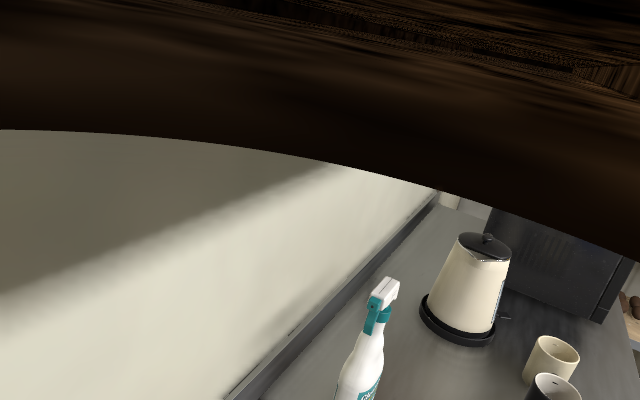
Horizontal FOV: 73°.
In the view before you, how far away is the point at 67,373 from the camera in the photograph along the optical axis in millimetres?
360

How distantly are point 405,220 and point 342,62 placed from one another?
53.73 inches

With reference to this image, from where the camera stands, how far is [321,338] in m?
0.91

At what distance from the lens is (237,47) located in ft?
0.20

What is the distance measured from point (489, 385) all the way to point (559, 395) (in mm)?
127

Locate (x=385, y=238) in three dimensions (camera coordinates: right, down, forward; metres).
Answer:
(0.188, 0.110, 1.239)

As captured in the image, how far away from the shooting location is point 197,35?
0.07m

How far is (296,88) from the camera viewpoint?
0.125 feet

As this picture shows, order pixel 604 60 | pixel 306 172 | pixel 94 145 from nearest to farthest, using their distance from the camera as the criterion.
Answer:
pixel 604 60
pixel 94 145
pixel 306 172

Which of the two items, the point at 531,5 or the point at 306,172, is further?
the point at 306,172

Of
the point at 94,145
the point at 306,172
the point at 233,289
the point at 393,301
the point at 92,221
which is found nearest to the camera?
the point at 94,145

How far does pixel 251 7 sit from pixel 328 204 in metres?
0.40

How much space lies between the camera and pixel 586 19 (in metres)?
0.09

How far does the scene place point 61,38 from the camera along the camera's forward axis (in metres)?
0.04

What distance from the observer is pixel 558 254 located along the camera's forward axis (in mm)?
1144

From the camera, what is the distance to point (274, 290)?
0.68 metres

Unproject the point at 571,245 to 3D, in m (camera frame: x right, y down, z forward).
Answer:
(0.654, 0.118, 1.124)

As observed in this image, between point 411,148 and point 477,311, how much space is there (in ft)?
3.34

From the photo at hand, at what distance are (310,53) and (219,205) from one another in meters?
0.41

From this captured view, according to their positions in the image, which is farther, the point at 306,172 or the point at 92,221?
the point at 306,172

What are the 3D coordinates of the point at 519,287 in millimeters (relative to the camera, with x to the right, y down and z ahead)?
(561, 246, 1214)

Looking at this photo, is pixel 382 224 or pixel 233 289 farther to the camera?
pixel 382 224

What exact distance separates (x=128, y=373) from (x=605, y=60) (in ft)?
1.57
